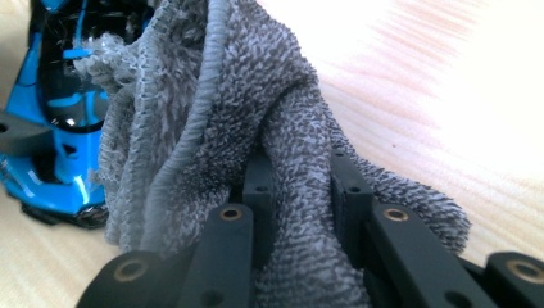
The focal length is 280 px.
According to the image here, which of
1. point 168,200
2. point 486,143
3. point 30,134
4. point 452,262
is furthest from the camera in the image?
point 486,143

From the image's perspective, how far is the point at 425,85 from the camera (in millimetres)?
154

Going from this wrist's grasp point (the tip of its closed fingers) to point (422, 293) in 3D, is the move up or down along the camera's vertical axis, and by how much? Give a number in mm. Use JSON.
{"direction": "down", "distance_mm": 17}

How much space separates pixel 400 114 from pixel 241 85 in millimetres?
100

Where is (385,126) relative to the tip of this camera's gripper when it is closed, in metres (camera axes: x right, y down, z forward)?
(0.048, -0.020, 0.027)

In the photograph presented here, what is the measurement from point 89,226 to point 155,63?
0.077m

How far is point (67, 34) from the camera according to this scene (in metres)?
0.119

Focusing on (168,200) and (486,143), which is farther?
(486,143)

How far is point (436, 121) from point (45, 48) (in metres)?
0.185

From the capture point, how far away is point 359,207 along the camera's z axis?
0.229 ft

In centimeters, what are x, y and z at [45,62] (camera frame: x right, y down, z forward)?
(-9.6, -3.9, 11.8)

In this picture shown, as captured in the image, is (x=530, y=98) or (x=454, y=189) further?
(x=530, y=98)

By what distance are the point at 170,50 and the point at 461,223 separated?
0.306 ft

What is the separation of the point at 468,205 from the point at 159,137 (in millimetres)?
127

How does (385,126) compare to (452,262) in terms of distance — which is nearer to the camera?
(452,262)

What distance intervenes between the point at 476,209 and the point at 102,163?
0.146 m

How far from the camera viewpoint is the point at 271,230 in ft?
0.229

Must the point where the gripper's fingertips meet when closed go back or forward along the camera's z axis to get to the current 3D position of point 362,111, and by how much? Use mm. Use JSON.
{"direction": "forward", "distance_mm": 32}

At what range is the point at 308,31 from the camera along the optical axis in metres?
0.175

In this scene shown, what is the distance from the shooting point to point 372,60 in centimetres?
16.3

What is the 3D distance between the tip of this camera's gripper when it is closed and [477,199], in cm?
8.3

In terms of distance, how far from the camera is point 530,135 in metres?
0.138

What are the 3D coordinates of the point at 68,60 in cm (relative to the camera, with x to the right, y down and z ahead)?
(-8.5, -3.9, 11.5)

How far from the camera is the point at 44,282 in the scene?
102 millimetres

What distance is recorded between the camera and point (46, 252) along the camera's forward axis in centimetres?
10.7

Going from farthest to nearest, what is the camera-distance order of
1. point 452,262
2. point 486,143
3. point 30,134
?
point 486,143 → point 30,134 → point 452,262

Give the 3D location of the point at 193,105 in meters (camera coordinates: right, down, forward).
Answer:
(-0.021, -0.013, 0.074)
